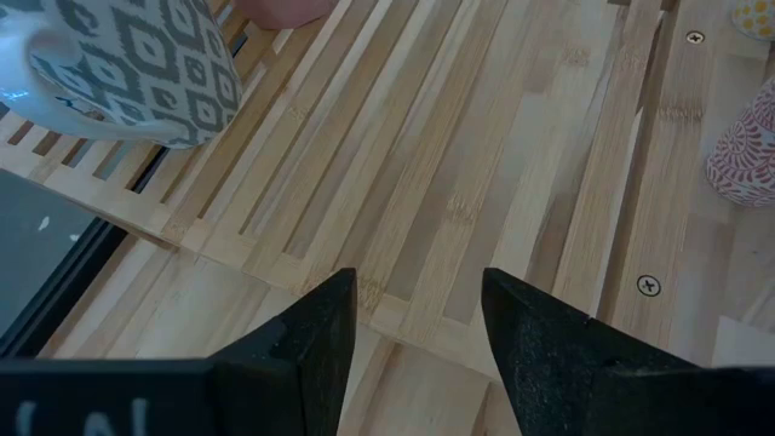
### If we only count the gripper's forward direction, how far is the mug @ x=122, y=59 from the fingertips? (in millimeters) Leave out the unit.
77

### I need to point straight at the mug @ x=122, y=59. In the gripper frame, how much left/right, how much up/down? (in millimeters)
left by 122, then up by 63

